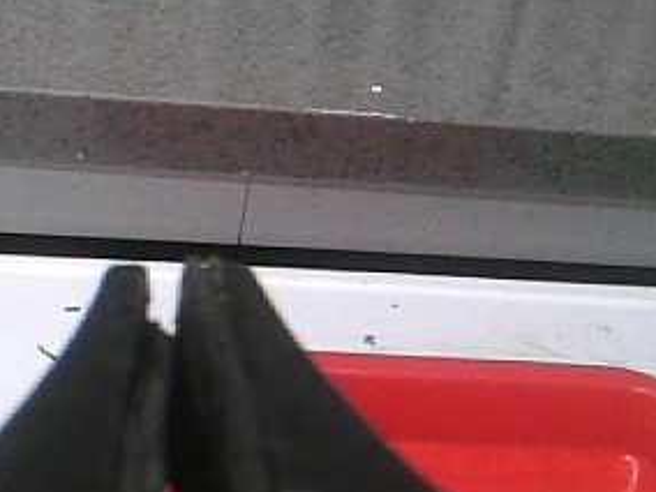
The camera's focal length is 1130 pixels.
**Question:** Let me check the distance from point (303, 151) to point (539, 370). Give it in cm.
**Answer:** 15.4

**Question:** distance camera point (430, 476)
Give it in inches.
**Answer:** 19.6

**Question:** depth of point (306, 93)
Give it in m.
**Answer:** 0.583

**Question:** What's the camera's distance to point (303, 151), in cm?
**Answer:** 57.9

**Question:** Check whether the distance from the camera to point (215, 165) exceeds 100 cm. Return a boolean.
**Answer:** False

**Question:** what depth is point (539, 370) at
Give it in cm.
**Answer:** 52.1

